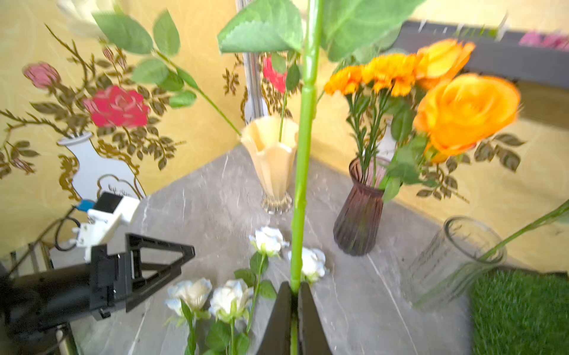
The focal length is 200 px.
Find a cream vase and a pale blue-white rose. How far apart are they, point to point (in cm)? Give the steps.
Cream vase: pixel (271, 153), depth ≈ 41.0 cm
Pale blue-white rose: pixel (267, 240), depth ≈ 44.1 cm
Gap across the image ≈ 17.7 cm
Depth gap = 44.1 - 41.0 = 3.1 cm
Distance = √(gap across the image² + depth gap²) = √(17.7² + 3.1²) = 18.0 cm
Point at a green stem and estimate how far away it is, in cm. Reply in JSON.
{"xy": [299, 196], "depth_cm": 8.8}
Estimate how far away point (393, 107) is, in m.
0.342
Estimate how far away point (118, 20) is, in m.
0.252
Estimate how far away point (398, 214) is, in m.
0.578
